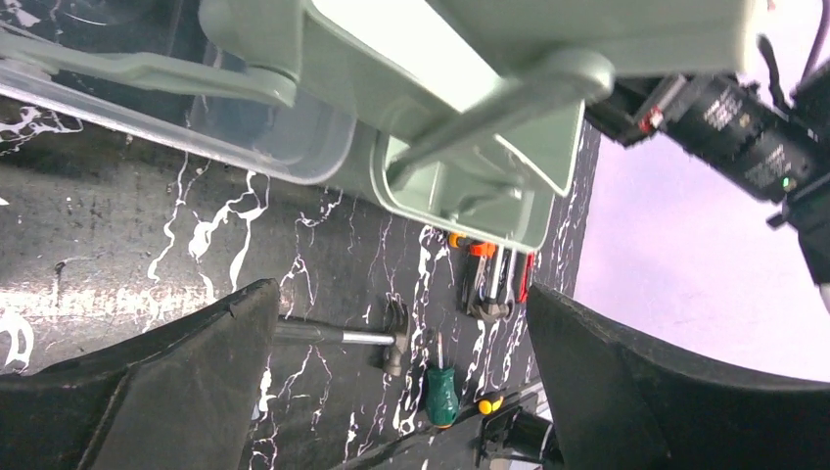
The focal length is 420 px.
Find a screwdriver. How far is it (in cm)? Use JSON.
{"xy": [441, 399], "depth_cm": 43.5}
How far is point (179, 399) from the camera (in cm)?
8.5
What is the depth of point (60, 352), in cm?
19.4
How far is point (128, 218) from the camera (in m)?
0.208
